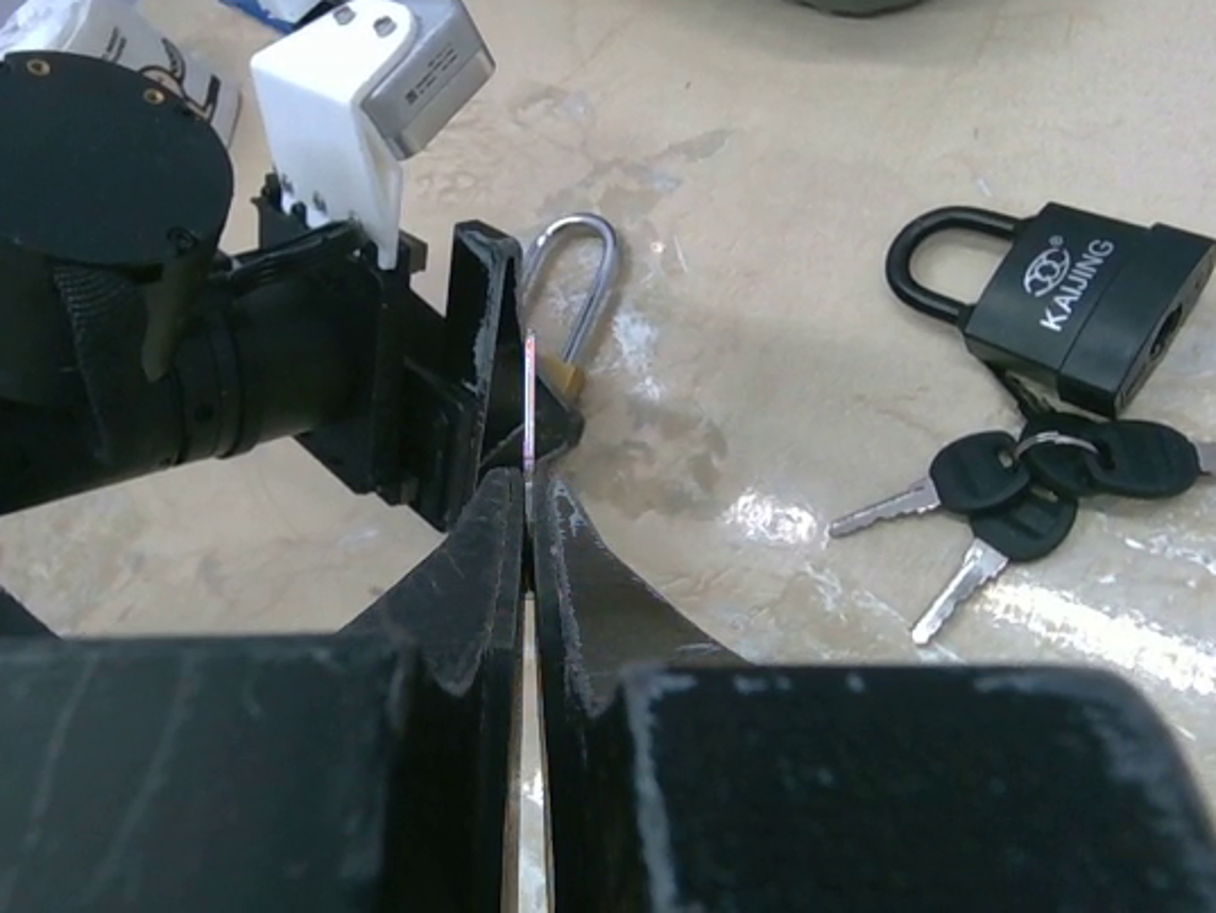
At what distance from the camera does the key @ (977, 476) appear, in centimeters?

approximately 27.2 centimeters

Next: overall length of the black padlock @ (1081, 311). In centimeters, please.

approximately 8.5 centimeters

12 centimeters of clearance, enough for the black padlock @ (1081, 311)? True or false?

true

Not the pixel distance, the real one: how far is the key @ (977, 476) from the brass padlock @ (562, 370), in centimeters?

approximately 15.5 centimeters

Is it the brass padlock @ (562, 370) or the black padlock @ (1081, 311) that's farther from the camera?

the brass padlock

